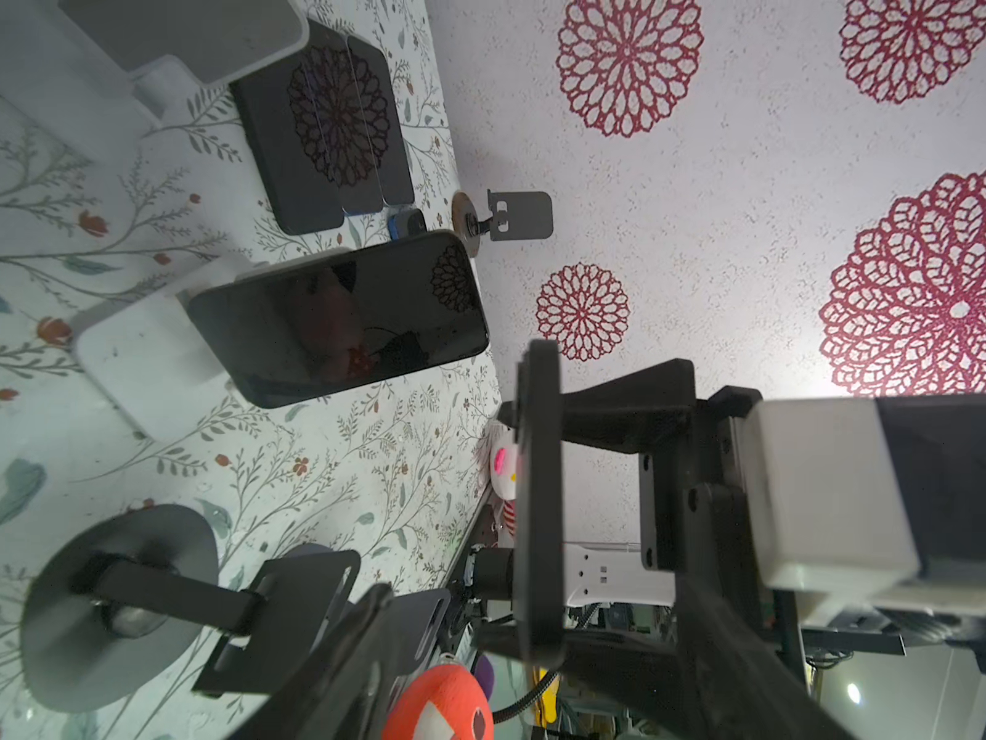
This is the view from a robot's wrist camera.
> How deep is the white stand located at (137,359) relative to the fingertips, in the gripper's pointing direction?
About 134 millimeters
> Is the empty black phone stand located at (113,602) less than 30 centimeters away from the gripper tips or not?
Yes
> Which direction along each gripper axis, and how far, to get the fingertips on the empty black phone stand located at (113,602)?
198 millimeters left, 91 millimeters down, 67 millimeters forward
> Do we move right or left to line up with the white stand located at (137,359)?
Left
